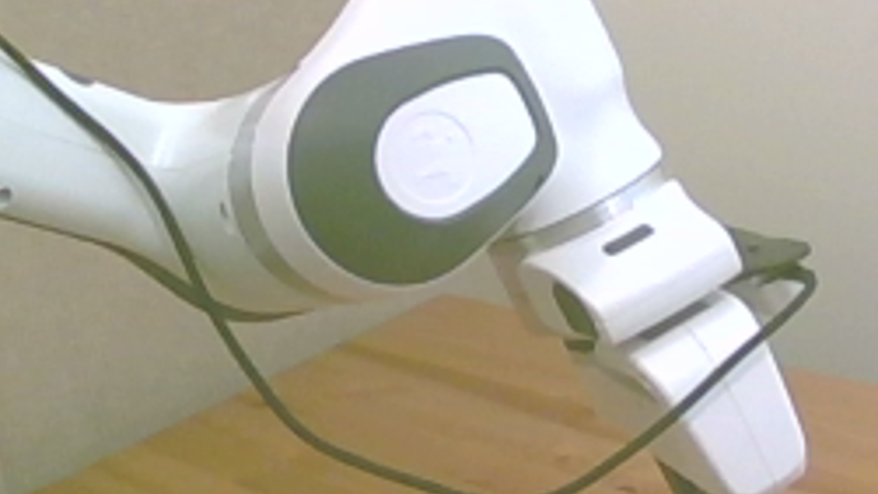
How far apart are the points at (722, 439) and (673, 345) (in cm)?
4.0
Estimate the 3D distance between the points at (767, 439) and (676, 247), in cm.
8.1
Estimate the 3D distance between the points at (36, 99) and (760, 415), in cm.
30.2
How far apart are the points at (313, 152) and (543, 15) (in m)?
0.117
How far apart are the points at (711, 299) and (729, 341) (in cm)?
2.0
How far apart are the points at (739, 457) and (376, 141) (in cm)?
18.0
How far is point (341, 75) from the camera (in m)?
0.496
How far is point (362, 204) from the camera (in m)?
0.485
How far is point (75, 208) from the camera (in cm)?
54.0
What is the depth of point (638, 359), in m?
0.528
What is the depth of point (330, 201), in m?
0.483
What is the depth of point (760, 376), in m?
0.528
